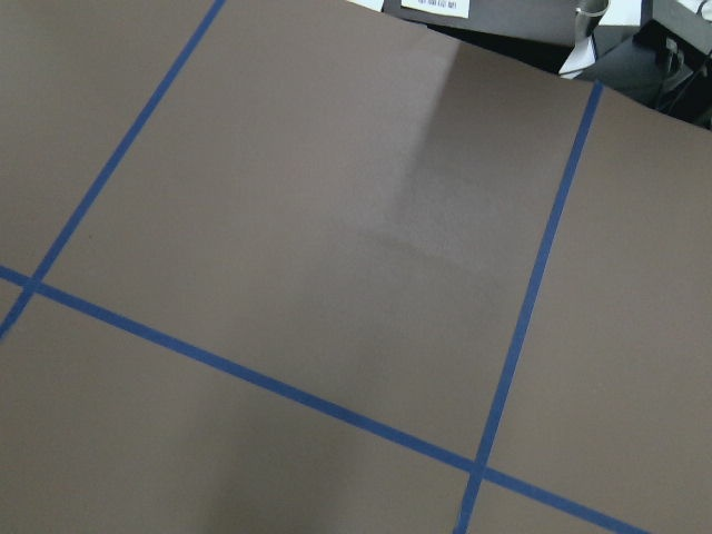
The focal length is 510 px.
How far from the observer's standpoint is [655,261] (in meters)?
0.48

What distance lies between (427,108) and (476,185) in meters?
0.10

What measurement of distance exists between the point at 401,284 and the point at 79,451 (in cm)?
29.0

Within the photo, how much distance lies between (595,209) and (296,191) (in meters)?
0.28

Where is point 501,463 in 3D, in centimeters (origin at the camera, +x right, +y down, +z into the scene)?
(11.6, 16.0, 41.4)

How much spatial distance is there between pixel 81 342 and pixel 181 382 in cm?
9.0

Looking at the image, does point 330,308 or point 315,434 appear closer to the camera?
point 315,434

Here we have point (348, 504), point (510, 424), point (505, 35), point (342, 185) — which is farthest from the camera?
point (505, 35)

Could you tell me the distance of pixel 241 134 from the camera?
0.49 meters

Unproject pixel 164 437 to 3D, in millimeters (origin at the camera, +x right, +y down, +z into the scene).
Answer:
(-152, 136, 405)

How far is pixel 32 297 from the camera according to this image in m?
0.43

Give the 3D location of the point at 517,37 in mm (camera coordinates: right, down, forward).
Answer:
(185, -263, 593)

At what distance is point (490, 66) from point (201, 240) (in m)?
0.34

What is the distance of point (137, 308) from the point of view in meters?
0.43

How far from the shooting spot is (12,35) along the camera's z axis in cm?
51.4

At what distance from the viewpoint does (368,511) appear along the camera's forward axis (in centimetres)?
39.8

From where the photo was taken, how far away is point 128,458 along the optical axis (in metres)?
0.40

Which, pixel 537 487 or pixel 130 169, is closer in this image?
pixel 537 487

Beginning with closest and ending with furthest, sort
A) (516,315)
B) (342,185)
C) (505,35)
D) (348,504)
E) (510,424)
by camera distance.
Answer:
(348,504) → (510,424) → (516,315) → (342,185) → (505,35)

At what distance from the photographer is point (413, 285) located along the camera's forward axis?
0.46 metres

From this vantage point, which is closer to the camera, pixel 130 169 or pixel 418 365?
pixel 418 365

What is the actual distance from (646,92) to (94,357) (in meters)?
0.65

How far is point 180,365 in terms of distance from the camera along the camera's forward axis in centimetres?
42.3
